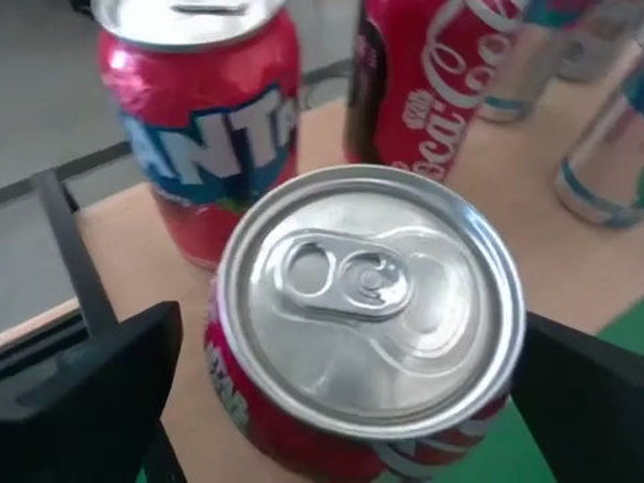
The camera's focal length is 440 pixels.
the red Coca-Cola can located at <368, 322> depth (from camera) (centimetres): 8.1
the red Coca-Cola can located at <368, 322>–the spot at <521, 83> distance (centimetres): 22.8
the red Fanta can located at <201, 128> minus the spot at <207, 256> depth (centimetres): -6.6
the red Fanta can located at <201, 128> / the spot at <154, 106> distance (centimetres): 1.4
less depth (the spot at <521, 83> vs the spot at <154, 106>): spot at <154, 106>
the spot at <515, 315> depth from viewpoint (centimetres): 8.3
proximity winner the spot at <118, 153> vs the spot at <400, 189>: spot at <400, 189>
